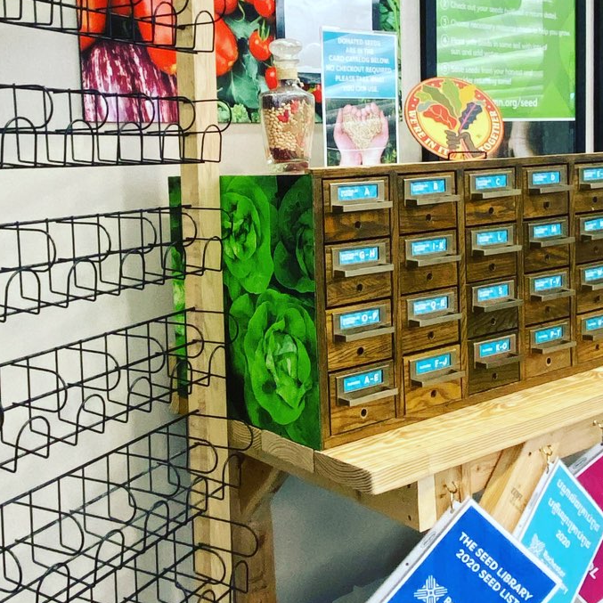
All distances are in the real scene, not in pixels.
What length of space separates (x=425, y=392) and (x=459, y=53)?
39.7 inches

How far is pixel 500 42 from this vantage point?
226 cm

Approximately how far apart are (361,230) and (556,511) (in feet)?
1.83

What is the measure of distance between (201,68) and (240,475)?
2.30ft

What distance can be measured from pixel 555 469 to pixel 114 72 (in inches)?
38.4

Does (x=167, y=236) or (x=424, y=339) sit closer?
(x=424, y=339)

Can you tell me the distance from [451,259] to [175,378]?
533mm

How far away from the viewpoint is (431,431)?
4.52 feet

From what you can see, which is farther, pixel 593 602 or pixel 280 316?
pixel 593 602

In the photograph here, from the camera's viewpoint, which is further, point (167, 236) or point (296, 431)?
point (167, 236)

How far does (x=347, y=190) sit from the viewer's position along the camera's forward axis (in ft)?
4.28

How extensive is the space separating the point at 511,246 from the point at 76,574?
0.93 m

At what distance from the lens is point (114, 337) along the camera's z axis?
1647 mm

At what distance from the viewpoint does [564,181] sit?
1.66 m

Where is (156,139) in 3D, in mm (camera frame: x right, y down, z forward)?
(-258, -286, 1665)

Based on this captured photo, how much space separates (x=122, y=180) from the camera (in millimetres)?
1645

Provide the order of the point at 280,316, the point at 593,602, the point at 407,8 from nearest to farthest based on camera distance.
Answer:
1. the point at 280,316
2. the point at 593,602
3. the point at 407,8

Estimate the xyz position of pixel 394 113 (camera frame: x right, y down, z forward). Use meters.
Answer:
(0.20, -0.40, 2.02)

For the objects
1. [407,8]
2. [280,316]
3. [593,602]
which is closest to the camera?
[280,316]

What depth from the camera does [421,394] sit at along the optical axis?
1446 millimetres

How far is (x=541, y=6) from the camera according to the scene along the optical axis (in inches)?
93.2

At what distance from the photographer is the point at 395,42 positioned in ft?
6.65

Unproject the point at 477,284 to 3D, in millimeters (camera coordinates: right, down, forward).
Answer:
(281, -27, 1513)
